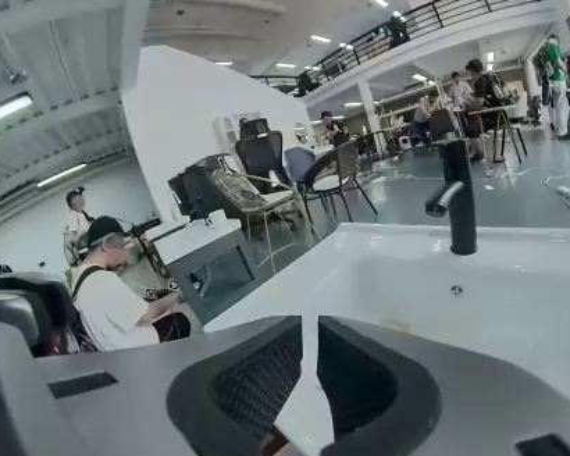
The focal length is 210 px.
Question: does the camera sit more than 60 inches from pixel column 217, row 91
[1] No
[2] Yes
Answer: 2

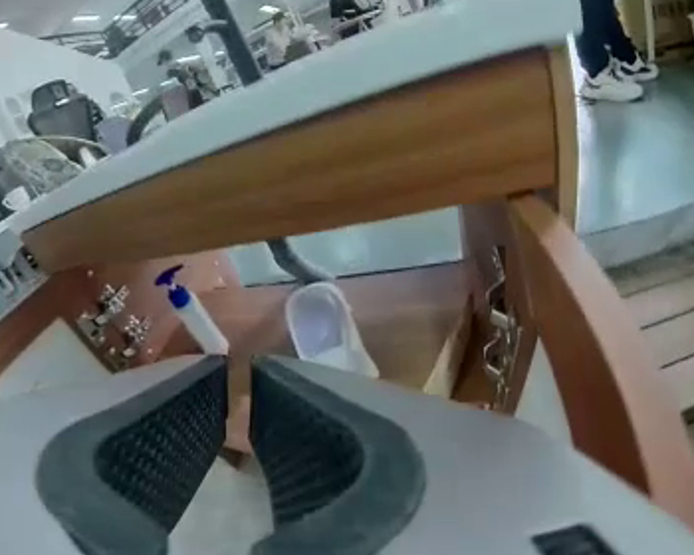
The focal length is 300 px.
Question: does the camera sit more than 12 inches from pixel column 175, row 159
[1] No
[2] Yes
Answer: 1

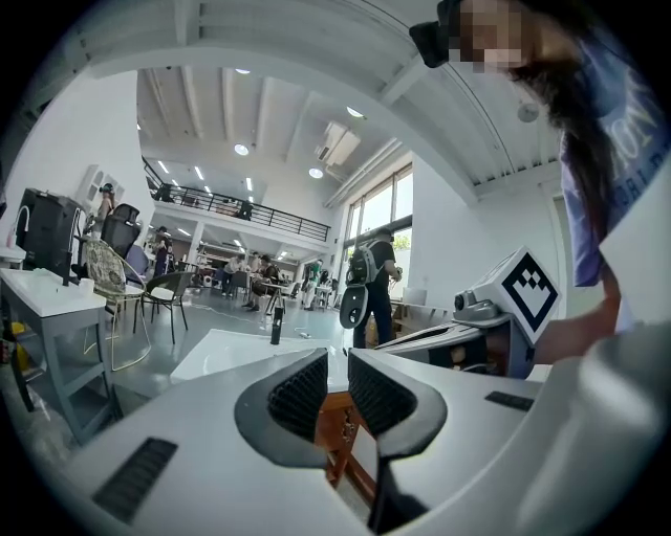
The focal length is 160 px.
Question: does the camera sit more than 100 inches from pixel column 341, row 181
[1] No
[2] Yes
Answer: 2

